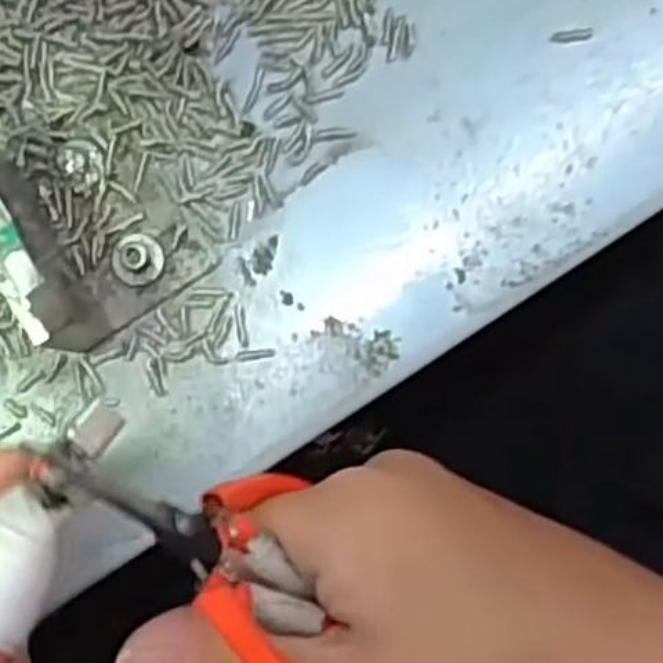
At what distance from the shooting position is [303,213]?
22.6cm

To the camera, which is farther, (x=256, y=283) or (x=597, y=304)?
(x=597, y=304)

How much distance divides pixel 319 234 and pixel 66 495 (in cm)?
9.2

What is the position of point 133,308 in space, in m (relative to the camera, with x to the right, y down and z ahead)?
(-0.048, -0.006, 0.222)

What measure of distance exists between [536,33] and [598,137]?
0.028 metres

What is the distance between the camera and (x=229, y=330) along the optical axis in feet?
0.733

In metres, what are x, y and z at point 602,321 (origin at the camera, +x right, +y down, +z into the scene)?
(0.119, -0.004, 0.437)

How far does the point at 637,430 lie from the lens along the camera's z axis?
0.427m

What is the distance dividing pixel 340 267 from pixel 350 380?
0.089 ft

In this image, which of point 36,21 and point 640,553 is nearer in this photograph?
point 36,21

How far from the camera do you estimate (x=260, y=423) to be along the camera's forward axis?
0.730 ft

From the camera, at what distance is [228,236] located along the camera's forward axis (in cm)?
22.5

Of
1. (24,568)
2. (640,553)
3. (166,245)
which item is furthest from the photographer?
(640,553)

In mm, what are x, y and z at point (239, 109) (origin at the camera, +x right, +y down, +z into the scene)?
(-23, -53, 227)

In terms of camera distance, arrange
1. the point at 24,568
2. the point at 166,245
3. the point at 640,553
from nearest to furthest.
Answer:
1. the point at 24,568
2. the point at 166,245
3. the point at 640,553

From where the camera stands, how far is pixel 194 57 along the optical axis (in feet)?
0.743

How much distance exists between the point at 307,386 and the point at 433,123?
0.224 feet

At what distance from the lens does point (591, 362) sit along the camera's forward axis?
44.0cm

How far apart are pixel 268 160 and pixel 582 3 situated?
8.0 cm

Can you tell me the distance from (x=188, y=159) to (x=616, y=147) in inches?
3.89

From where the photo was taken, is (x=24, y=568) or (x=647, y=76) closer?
(x=24, y=568)

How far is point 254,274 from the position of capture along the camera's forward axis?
22.5cm

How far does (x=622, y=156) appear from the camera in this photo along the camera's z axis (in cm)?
22.6
